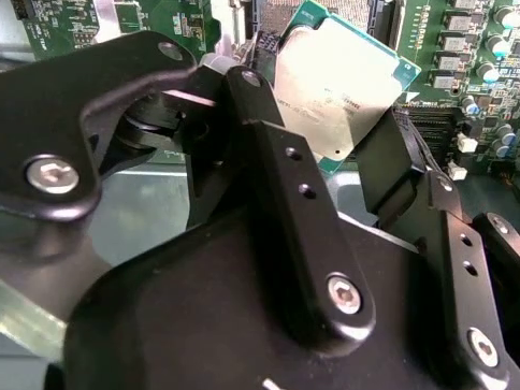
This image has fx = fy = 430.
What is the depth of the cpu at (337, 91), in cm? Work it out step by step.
Actual size: about 4.4 cm
Edge pixels: (277, 52), (378, 118)
Size in pixels = sqrt((378 - 277)^2 + (118 - 52)^2) = 121 px
Depth = focal length * actual size / size in pixels = 430 * 4.4 / 121 = 15.6 cm
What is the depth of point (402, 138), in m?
0.14
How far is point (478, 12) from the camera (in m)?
0.20
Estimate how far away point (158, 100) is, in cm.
10.2
